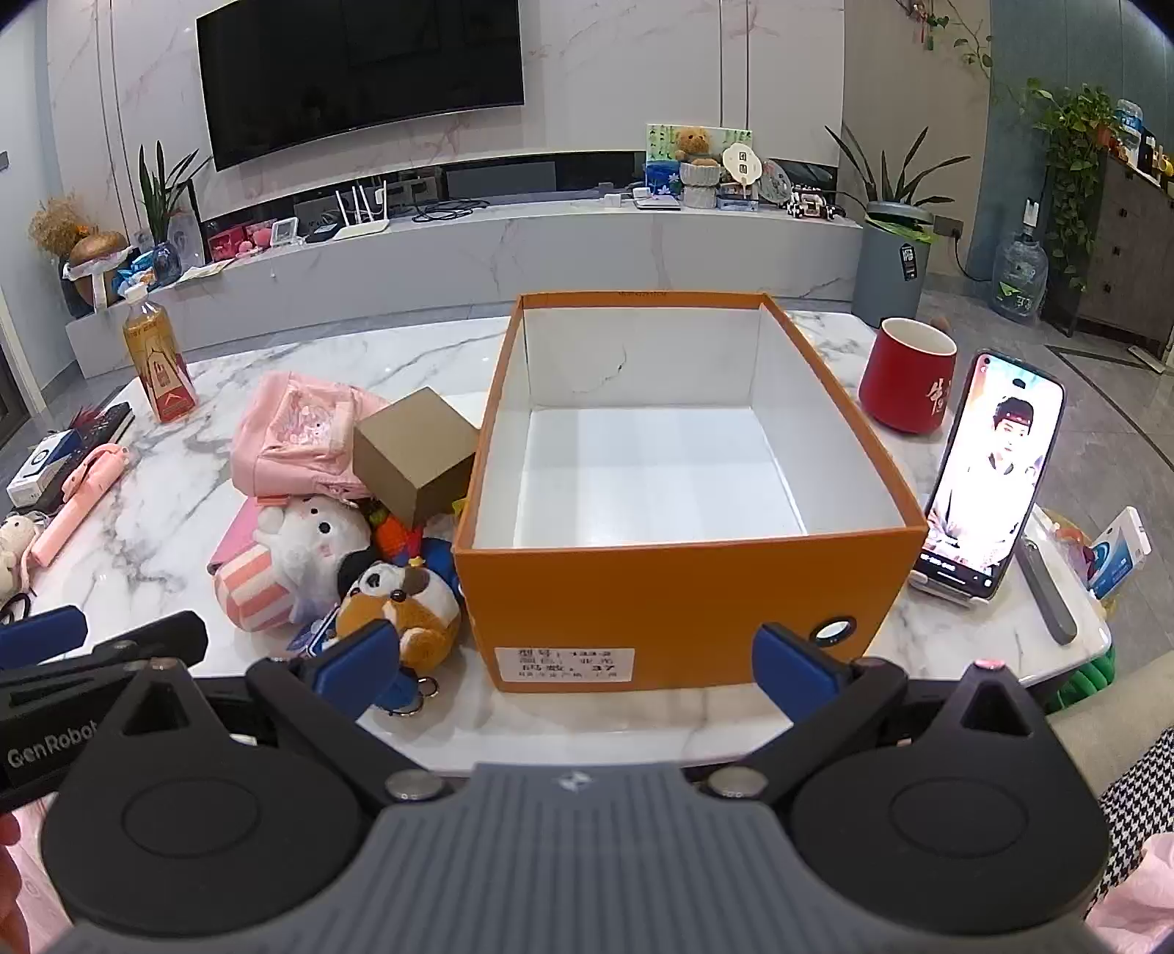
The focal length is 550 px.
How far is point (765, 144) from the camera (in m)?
1.665
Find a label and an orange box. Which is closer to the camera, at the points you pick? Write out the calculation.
Label: pixel (566, 666), depth ~ 27.1 cm
Orange box: pixel (683, 595), depth ~ 23.6 cm
Comparison: 23.6 < 27.1
Closer to the camera: orange box
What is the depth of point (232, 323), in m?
1.894
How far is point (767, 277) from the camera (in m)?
1.793
